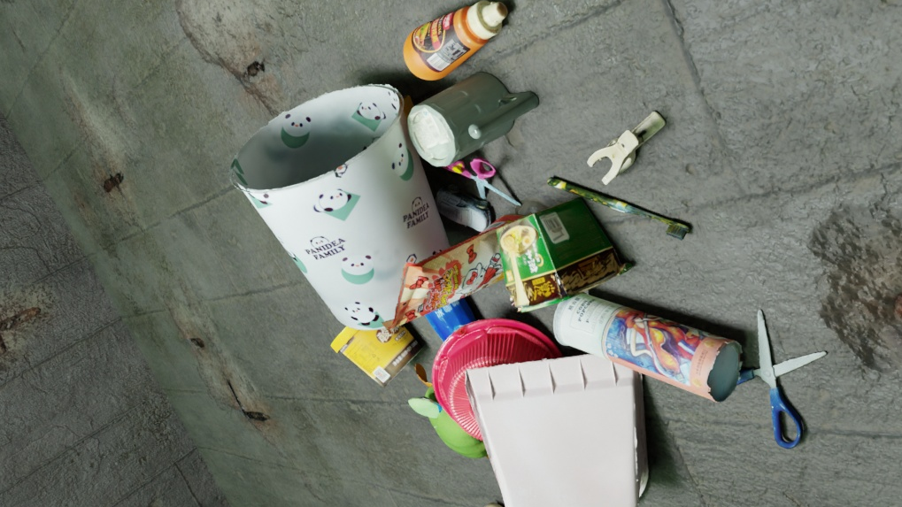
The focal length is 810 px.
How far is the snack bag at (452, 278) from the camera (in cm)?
100.5
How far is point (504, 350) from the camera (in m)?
1.077
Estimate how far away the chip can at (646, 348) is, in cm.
93.3
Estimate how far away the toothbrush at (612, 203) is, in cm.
91.4
